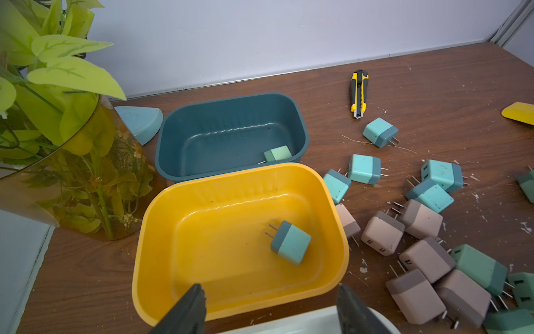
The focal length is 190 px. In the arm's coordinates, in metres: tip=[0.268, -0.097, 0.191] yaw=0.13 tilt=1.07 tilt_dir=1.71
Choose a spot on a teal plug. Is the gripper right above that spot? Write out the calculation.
Teal plug: at (289, 242)
Spot straight below the gripper: (268, 303)
Offset right in the image ~ 0.029 m
Offset up in the image ~ 0.067 m
Image right, in the arm's axes = (cos(yaw), sin(yaw)) = (cos(0.13), sin(0.13)) = (0.992, 0.130)
Image up, in the arm's axes = (-sin(yaw), cos(yaw)) = (-0.130, 0.992)
Move = offset right * image right + offset up * image up = 0.029 * (0.992, 0.130) + 0.067 * (-0.130, 0.992) = (0.020, 0.070) m
Target = tip + move = (0.268, -0.097) + (0.020, 0.070) = (0.288, -0.027) m
Length of the move = sqrt(0.020**2 + 0.070**2) = 0.073 m
Lined up (within 0.02 m)? 0.073 >= 0.02, so no
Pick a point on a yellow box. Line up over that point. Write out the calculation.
Yellow box: at (232, 177)
Spot straight below the gripper: (268, 303)
Offset right in the image ~ -0.052 m
Offset up in the image ~ 0.148 m
Image right, in the arm's axes = (cos(yaw), sin(yaw)) = (cos(0.13), sin(0.13)) = (0.992, 0.130)
Image up, in the arm's axes = (-sin(yaw), cos(yaw)) = (-0.130, 0.992)
Move = offset right * image right + offset up * image up = -0.052 * (0.992, 0.130) + 0.148 * (-0.130, 0.992) = (-0.071, 0.140) m
Target = tip + move = (0.268, -0.097) + (-0.071, 0.140) = (0.197, 0.043) m
Length of the move = sqrt((-0.071)**2 + 0.140**2) = 0.157 m
Lined up already (within 0.02 m)? 0.157 >= 0.02, so no
